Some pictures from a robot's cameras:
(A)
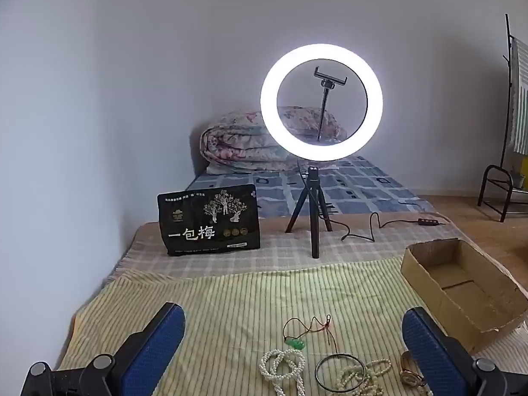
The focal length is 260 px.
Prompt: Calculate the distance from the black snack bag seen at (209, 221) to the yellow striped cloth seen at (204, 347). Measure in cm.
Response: 30.8 centimeters

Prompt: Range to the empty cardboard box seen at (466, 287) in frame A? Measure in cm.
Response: 45.6 centimeters

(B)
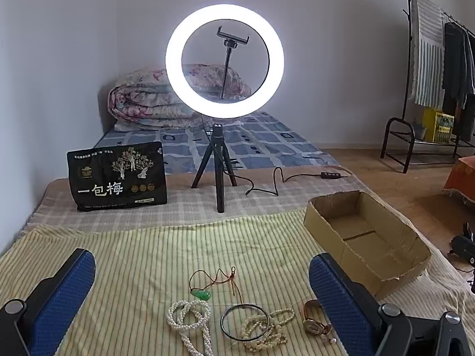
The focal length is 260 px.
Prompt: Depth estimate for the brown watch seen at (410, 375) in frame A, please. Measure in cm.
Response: 30.5 centimeters

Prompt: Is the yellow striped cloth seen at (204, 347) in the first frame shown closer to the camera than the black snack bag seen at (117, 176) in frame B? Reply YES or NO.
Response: YES

